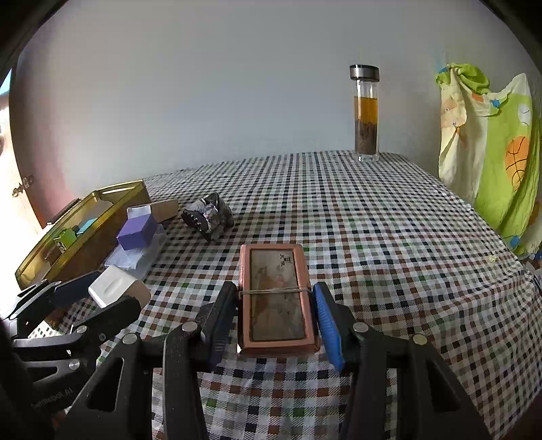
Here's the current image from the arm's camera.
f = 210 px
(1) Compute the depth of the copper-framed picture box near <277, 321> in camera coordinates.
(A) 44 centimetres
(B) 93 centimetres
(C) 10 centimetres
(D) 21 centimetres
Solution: (C) 10 centimetres
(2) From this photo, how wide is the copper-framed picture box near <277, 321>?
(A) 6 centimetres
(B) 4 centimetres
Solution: (B) 4 centimetres
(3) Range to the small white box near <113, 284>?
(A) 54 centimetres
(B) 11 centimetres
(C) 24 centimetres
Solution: (B) 11 centimetres
